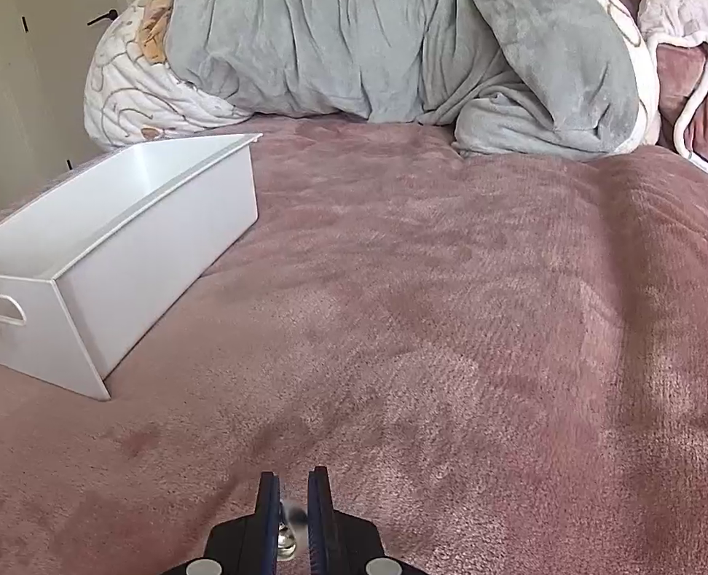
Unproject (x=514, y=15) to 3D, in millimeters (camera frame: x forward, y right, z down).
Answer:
(479, 216, -360)

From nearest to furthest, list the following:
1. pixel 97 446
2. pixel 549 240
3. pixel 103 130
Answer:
pixel 97 446 < pixel 549 240 < pixel 103 130

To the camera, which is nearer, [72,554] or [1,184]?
[72,554]

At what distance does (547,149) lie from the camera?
1.736 ft

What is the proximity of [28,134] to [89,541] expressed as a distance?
101.33 inches

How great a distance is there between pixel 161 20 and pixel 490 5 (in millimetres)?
600

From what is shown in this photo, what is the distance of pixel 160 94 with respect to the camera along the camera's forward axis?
755mm

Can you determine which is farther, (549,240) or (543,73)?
(543,73)

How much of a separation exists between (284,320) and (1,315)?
0.213 m

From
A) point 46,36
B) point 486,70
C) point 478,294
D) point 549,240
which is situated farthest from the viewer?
point 46,36

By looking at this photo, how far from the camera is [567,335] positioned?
235 millimetres

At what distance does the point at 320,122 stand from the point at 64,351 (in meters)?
0.666

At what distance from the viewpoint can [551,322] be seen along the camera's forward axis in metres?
0.245

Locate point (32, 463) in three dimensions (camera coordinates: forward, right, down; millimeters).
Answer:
(201, -192, 99)

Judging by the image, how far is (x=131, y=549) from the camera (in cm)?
15.7

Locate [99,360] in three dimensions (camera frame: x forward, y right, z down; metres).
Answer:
(0.259, -0.167, 0.043)

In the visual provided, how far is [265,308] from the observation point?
30.2 cm

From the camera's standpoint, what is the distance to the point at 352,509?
16.4 cm

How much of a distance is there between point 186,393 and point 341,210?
25.6cm

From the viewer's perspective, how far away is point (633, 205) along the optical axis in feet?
1.138

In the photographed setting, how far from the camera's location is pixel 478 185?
0.450m

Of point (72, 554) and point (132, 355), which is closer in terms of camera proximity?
point (72, 554)
